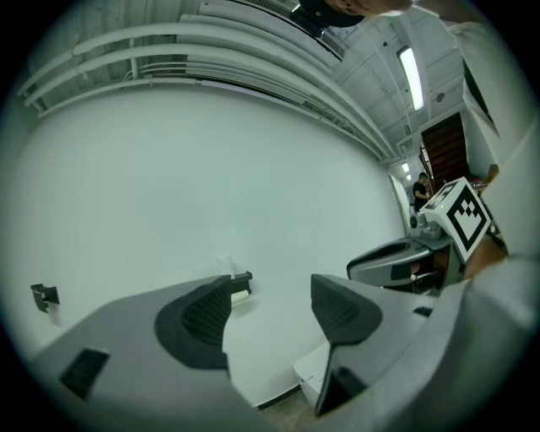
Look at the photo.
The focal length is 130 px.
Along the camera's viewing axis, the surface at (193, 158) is 581 millimeters out.
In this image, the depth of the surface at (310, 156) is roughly 1057 millimeters.
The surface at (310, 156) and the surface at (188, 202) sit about 1023 millimeters from each other.
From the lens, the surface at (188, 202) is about 525 millimeters away.
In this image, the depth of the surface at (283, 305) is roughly 601 millimeters.
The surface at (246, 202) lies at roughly 663 millimeters from the camera.
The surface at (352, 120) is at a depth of 1253 millimeters.
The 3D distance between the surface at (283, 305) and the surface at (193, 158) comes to 926 millimeters.
